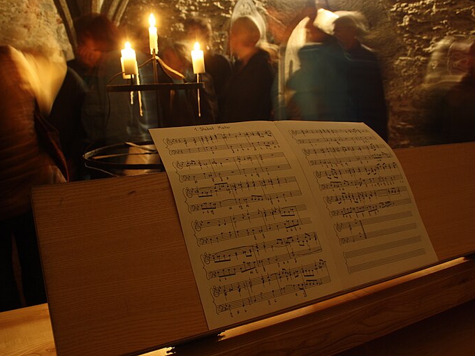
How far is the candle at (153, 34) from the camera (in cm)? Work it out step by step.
Edges: (152, 13), (154, 55)
Actual size ≈ 19.6 cm
Apparent size = √((154 - 152)² + (55 - 13)²) = 42 px
Focal length ≈ 390 px
Distance from the camera = focal length × actual size / apparent size = 390 × 19.6 / 42 = 182.0 cm
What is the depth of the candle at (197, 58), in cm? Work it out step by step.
Edges: (196, 42), (199, 74)
Actual size ≈ 15.4 cm
Apparent size = √((199 - 196)² + (74 - 42)²) = 32 px
Distance from the camera = focal length × actual size / apparent size = 390 × 15.4 / 32 = 187.7 cm
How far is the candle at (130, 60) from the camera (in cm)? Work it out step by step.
Edges: (126, 42), (131, 78)
Actual size ≈ 16.4 cm
Apparent size = √((131 - 126)² + (78 - 42)²) = 36 px
Distance from the camera = focal length × actual size / apparent size = 390 × 16.4 / 36 = 177.7 cm
